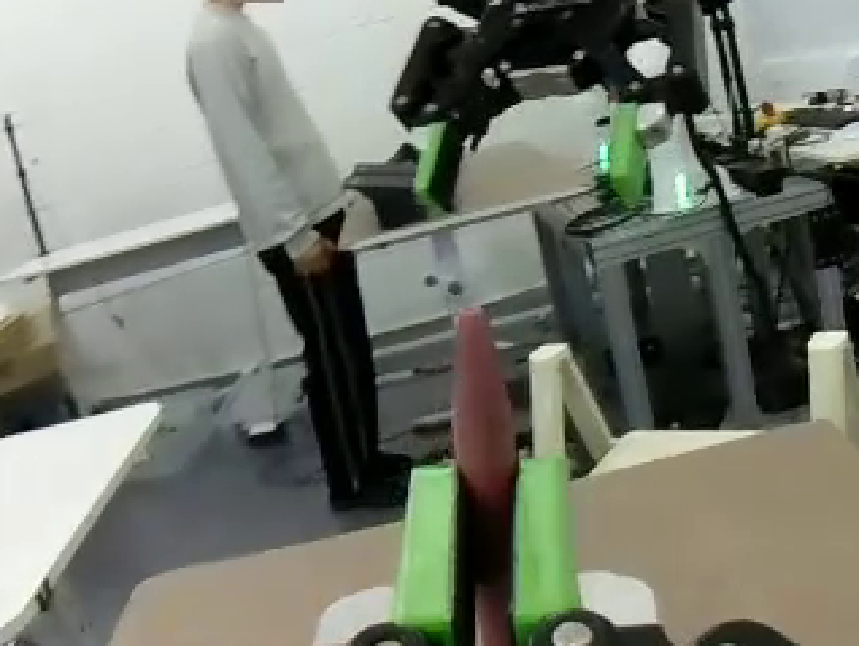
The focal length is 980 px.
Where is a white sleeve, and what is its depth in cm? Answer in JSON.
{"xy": [220, 68], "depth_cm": 229.1}
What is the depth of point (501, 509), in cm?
14.7
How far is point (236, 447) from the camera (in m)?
3.61
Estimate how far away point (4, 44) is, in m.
3.94
